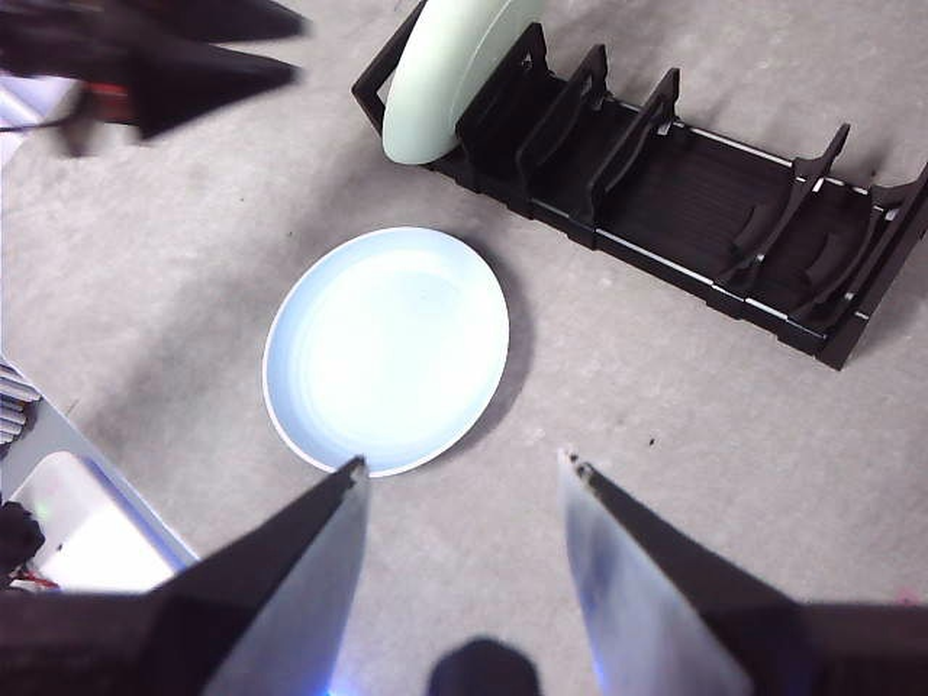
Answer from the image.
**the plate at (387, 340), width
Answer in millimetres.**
Around 199 mm

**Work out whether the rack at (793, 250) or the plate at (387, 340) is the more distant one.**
The plate

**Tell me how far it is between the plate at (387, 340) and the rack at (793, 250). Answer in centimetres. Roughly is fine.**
Around 30 cm

